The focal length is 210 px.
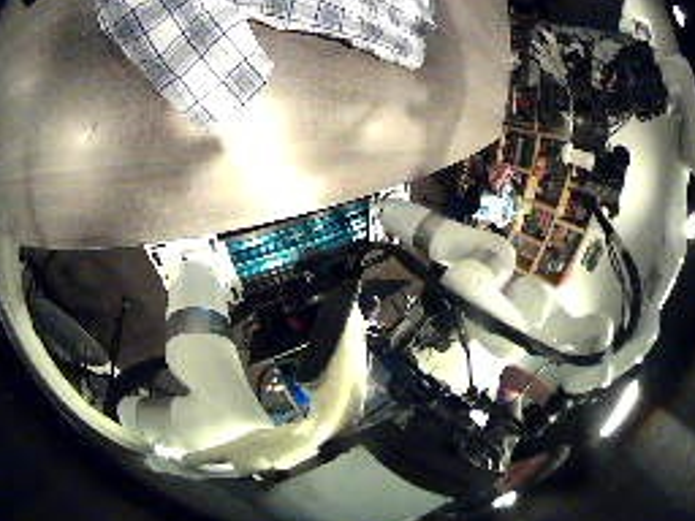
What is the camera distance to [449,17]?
0.185m

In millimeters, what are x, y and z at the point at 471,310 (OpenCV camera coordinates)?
(193, 96, 318)

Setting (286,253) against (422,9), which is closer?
(422,9)

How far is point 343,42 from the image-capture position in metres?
0.149

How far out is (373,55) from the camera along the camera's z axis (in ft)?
0.609

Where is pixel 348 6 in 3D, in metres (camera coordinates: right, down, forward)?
(0.004, -0.273, 0.108)

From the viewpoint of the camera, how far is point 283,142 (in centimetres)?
20.9

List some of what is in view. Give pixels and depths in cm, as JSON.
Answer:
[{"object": "table", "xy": [204, 153], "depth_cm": 17.1}]

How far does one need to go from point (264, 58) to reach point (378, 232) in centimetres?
46.9

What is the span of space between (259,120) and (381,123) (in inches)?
7.49

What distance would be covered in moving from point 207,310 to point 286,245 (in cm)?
20.4

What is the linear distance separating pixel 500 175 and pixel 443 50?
1495 mm

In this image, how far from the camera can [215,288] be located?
30.3 cm

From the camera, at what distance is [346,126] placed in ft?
0.781

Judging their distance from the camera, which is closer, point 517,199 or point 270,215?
point 270,215

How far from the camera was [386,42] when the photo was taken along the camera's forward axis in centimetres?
15.9

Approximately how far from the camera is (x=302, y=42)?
0.136 meters

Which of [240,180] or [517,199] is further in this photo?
[517,199]
